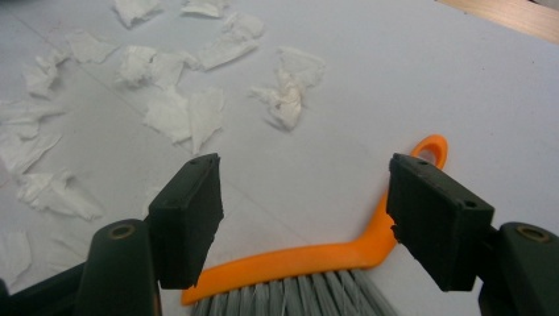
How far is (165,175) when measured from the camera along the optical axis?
21.0 cm

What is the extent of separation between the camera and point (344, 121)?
0.23 meters

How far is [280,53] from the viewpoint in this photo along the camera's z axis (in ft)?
0.89

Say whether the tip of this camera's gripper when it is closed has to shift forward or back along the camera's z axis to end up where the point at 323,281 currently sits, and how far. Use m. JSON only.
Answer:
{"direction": "forward", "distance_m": 0.049}

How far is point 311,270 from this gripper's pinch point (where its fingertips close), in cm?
7.5

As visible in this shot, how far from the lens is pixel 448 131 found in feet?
0.75

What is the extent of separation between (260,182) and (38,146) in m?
0.18

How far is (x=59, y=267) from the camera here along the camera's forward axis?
178 mm

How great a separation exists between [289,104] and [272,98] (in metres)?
0.02

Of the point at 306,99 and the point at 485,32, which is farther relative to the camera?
the point at 485,32

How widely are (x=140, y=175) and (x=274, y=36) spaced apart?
181 mm

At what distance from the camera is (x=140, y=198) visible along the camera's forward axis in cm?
20.2

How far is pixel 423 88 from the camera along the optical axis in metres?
0.25

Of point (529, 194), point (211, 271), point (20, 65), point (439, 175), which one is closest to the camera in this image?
point (439, 175)

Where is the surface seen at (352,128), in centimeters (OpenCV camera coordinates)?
(5.9, -2.4, 23.1)

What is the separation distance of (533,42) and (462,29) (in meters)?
0.07

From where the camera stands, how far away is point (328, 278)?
0.529 feet

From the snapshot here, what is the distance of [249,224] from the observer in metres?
0.19

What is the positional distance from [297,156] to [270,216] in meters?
0.05

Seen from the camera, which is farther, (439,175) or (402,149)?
(402,149)

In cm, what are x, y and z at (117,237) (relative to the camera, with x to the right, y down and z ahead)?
(-3.6, 1.8, 6.4)

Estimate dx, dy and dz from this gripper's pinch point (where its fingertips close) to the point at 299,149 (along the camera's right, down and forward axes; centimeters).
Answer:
(0.7, -1.3, 10.9)

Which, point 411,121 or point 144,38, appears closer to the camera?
point 411,121

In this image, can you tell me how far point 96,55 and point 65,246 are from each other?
0.18m

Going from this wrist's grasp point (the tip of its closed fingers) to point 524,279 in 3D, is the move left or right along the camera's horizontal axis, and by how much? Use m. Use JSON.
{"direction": "right", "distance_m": 0.036}

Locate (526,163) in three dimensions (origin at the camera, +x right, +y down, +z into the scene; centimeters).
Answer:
(18.6, 0.5, 21.4)

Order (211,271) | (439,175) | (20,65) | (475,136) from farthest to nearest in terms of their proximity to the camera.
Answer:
(20,65), (475,136), (211,271), (439,175)
